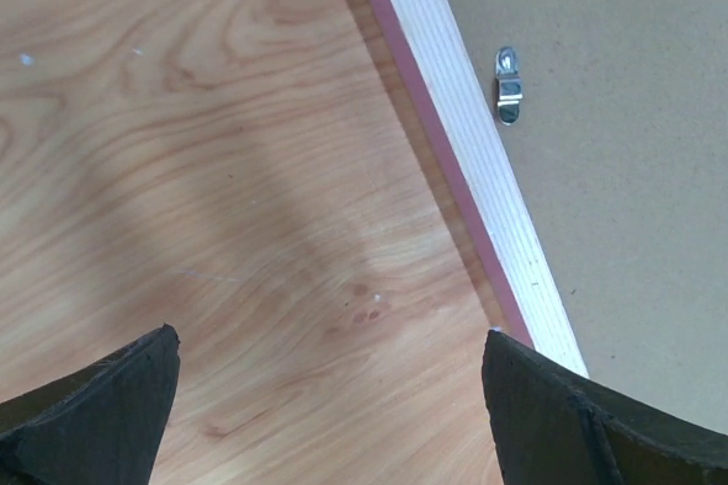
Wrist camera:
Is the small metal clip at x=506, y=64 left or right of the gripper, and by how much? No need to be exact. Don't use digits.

Right by fifty-eight millimetres.

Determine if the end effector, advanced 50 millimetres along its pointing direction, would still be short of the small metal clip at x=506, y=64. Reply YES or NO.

YES.

